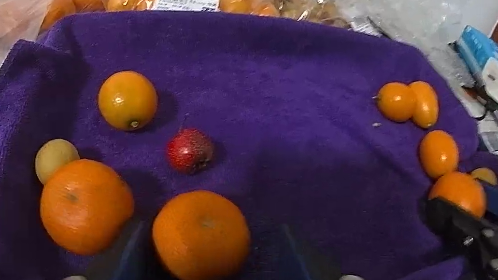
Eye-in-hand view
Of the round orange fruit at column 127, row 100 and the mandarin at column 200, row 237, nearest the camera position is the mandarin.
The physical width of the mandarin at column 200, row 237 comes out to 37 mm.
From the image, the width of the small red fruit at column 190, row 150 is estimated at 23 mm.
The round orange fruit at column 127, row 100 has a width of 32 mm.
